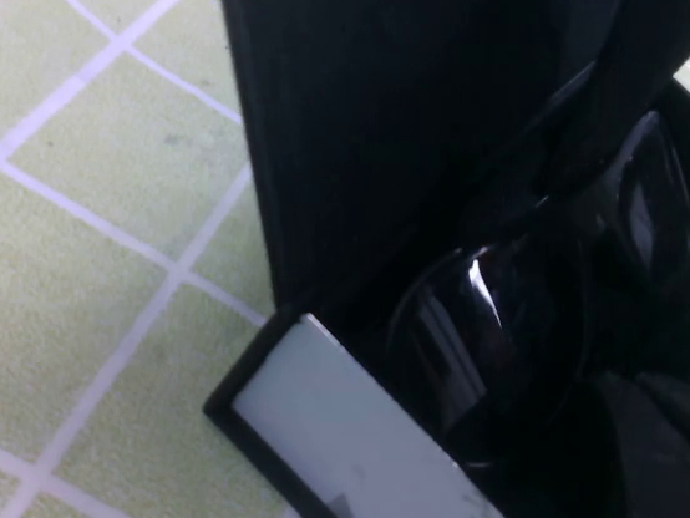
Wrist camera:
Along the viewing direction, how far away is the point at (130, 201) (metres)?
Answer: 0.155
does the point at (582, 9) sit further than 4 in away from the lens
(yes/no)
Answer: Yes.
